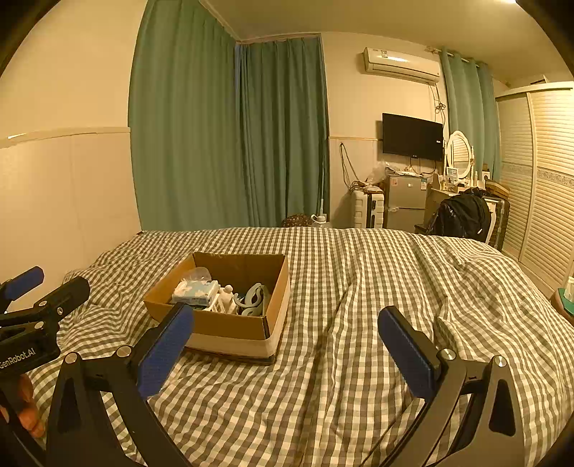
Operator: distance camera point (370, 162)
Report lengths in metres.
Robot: 2.06 m
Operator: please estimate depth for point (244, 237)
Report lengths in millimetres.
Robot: 725 mm
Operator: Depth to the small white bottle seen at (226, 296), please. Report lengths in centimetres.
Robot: 38 cm
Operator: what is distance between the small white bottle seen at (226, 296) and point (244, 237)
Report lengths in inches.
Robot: 14 in
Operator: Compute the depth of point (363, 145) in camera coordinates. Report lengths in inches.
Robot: 80 in
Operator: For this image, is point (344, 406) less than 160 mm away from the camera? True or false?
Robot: false
